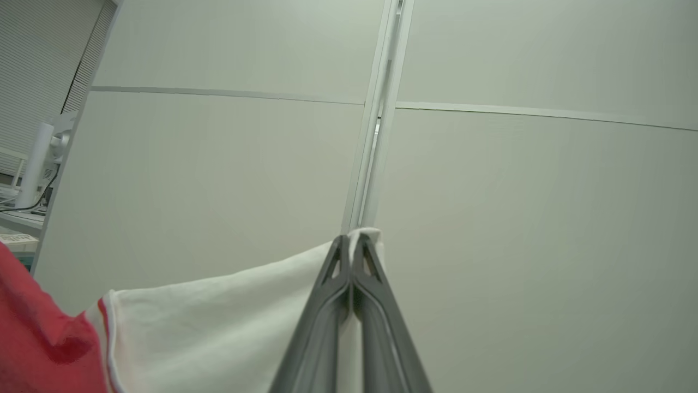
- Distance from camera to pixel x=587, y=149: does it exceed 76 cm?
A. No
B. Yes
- A
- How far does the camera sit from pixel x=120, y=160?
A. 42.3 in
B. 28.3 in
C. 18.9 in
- B
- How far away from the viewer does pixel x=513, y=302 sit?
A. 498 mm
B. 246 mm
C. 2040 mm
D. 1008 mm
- A
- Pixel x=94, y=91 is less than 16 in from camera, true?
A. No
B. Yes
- A
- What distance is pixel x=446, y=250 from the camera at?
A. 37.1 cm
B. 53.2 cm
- B
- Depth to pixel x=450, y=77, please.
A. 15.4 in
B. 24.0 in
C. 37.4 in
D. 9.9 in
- B
